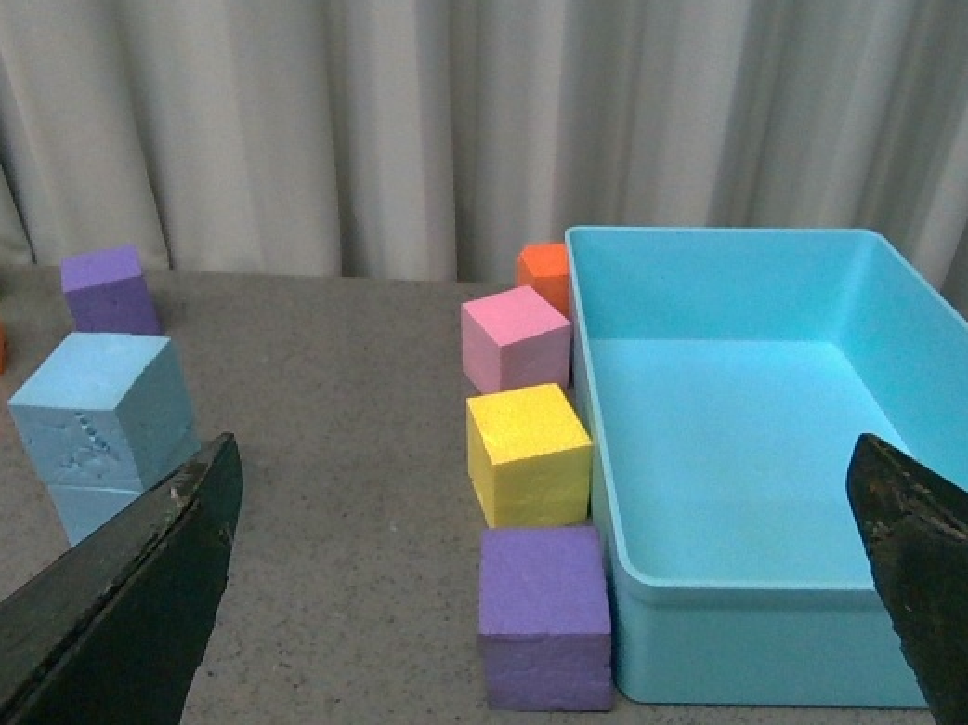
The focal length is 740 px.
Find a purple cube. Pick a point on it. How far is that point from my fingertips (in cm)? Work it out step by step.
Where the fingertips would meet: pixel (527, 454), depth ≈ 10.0 cm
Purple cube: pixel (543, 616), depth ≈ 32.3 cm
Ahead = object depth - fingertip depth = 32.3 - 10.0 = 22.3 cm
Right of the fingertips ≈ 2.5 cm
Down from the fingertips ≈ 12.1 cm
Distance = √(ahead² + right² + down²) = √(22.3² + 2.5² + 12.1²) = 25.5 cm
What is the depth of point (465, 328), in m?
0.542
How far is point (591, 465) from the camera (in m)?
0.409
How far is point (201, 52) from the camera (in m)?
0.609
